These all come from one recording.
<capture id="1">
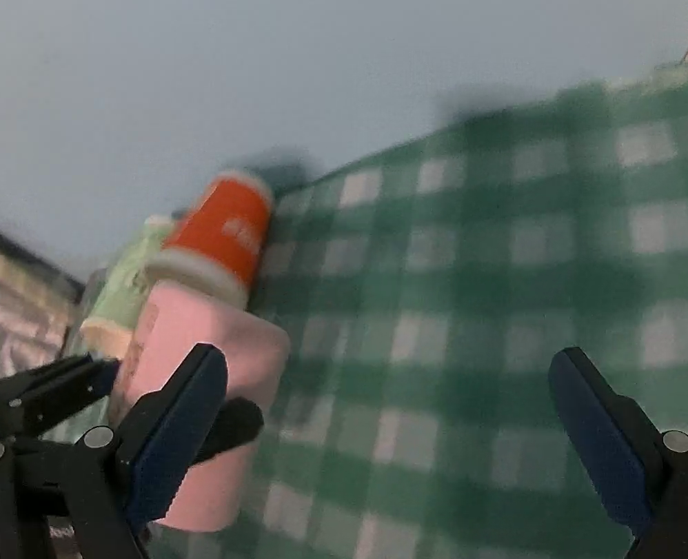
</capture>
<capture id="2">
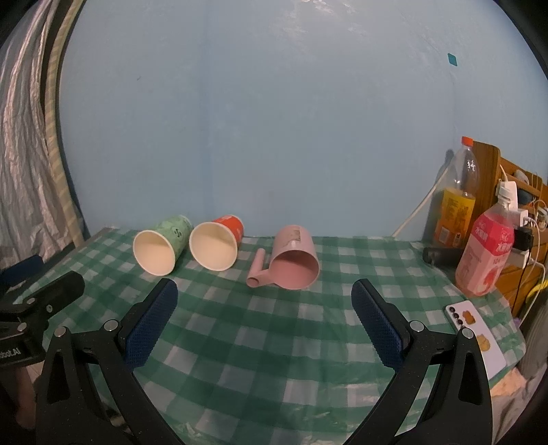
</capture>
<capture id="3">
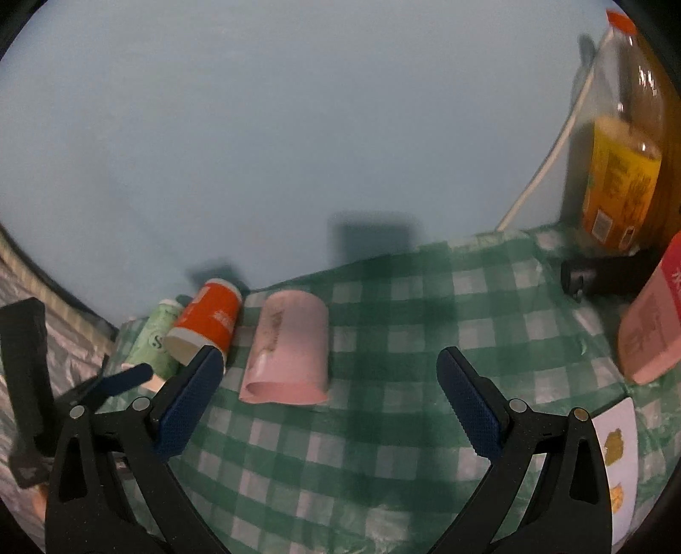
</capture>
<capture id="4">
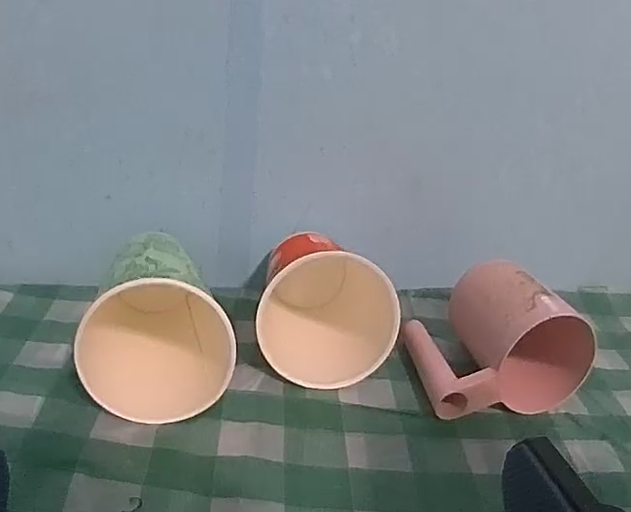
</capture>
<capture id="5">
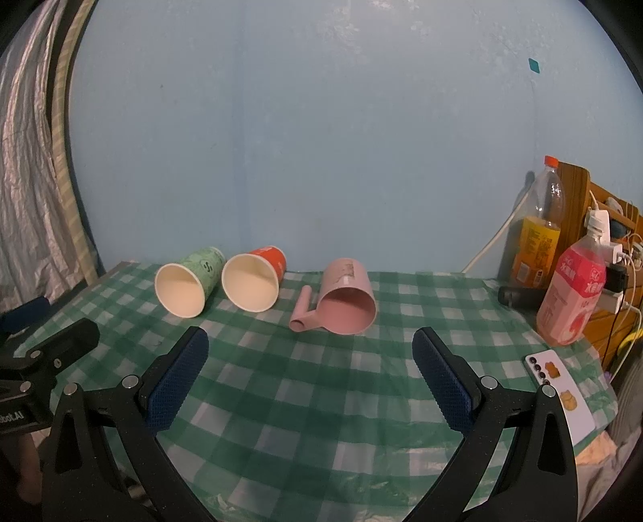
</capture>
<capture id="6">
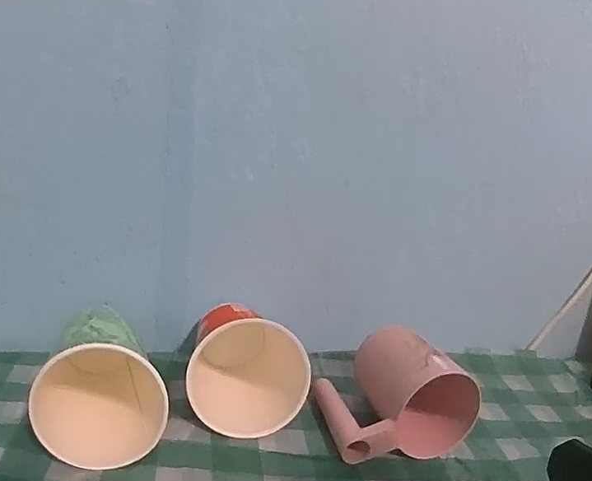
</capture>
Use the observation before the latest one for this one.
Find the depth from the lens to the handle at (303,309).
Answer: I'd say 330 mm.
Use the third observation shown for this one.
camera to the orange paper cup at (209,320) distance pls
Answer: Roughly 281 mm from the viewpoint.
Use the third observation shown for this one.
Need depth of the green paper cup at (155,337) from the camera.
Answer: Its depth is about 302 mm.
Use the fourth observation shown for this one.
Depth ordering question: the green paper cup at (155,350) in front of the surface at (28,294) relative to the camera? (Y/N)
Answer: Y
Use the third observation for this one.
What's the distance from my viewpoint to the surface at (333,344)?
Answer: 269 mm.
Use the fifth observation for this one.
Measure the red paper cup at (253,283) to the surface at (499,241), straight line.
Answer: About 468 mm.
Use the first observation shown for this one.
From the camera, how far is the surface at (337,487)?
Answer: Approximately 221 mm.
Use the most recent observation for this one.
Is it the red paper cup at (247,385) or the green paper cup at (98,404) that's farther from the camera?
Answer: Looks like the red paper cup.
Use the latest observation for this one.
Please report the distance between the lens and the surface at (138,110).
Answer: The camera is 391 mm from the surface at (138,110).
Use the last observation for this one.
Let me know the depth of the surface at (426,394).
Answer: Around 389 mm.
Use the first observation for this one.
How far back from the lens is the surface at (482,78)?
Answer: Approximately 246 mm.
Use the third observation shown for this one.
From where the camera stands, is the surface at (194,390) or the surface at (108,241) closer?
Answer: Closer: the surface at (194,390)
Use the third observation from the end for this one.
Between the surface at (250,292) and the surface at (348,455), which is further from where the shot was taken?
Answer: Probably the surface at (250,292).
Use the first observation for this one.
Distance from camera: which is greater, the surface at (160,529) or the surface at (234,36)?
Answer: The surface at (160,529).
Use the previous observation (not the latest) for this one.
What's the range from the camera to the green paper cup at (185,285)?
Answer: The camera is 371 mm from the green paper cup at (185,285).
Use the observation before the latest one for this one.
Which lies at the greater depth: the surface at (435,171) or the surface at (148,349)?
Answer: My answer is the surface at (435,171).
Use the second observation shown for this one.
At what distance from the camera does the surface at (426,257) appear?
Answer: The depth is 333 mm.
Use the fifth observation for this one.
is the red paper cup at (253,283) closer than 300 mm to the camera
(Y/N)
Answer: N
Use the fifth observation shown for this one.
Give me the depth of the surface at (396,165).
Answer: Maybe 364 mm.
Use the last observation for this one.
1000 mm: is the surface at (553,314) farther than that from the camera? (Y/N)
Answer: N
